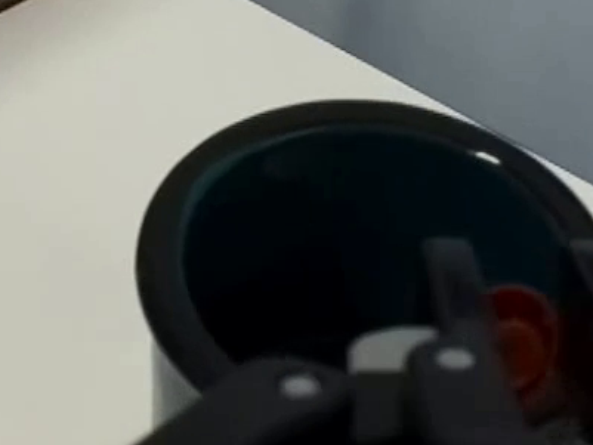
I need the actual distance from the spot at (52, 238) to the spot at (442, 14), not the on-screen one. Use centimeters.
Close to 90.4 cm.

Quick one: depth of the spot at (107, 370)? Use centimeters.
Around 31.5 cm.

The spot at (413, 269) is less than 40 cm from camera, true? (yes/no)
Yes

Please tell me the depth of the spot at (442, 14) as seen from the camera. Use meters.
It's roughly 1.188 m from the lens.

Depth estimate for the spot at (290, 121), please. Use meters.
Estimated at 0.259 m.

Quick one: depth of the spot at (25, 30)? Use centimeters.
Depth: 42.3 cm.

